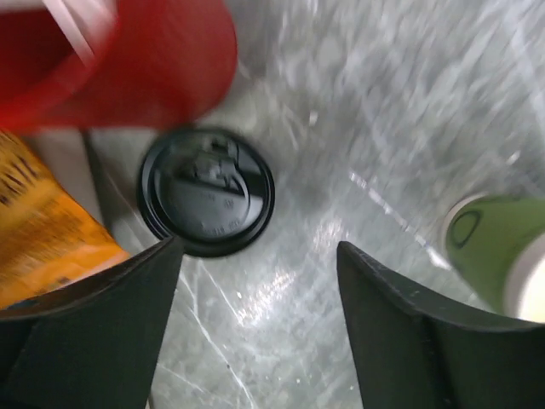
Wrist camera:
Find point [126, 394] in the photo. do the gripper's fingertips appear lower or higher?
higher
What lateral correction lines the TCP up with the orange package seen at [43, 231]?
4.8 inches to the left
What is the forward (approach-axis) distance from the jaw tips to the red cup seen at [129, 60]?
0.7 inches
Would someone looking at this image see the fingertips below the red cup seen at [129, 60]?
yes
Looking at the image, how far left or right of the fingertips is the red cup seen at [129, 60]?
1.5 inches to the left
